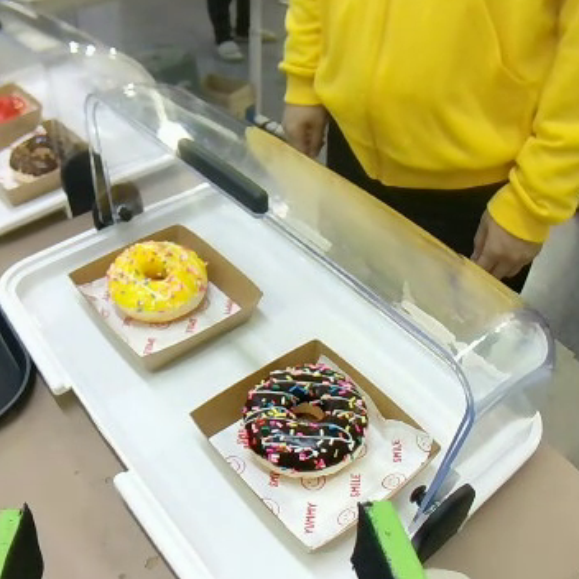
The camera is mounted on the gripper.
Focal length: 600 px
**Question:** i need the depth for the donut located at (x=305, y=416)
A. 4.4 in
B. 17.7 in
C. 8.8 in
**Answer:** B. 17.7 in

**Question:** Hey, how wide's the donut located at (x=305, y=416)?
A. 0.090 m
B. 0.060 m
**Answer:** A. 0.090 m

